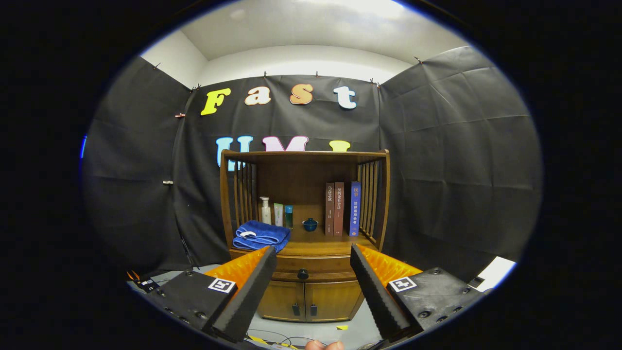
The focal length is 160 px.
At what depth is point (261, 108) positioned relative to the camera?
117.7 centimetres

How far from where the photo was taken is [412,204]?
0.90m

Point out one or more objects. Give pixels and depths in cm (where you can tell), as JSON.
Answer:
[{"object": "pale floor", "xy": [335, 333]}, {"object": "pump bottle", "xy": [265, 210], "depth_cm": 70.2}, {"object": "dark knob", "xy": [302, 274], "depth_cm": 42.3}, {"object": "small dark bowl", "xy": [310, 224], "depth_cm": 69.8}, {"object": "folded blue towel", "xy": [260, 235], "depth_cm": 51.8}, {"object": "white ceiling", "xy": [301, 29]}]

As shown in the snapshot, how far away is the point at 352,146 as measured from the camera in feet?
3.97

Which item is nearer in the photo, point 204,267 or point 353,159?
point 353,159

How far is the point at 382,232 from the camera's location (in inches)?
18.31

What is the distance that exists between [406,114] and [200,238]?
2.10 metres

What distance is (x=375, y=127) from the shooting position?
123.8cm

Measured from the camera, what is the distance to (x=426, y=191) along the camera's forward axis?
80.2cm

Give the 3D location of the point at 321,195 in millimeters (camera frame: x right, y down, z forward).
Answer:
(32, 84, 818)

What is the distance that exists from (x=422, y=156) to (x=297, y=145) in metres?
0.90

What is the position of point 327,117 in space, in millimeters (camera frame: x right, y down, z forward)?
(102, -601, 1214)

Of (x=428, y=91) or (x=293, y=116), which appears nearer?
(x=428, y=91)

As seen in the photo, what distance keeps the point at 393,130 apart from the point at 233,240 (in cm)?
132.0

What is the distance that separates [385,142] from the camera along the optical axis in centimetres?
118.5

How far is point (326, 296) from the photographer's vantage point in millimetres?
460

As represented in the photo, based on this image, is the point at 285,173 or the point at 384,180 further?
the point at 285,173

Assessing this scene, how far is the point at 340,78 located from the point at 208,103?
1.35 m
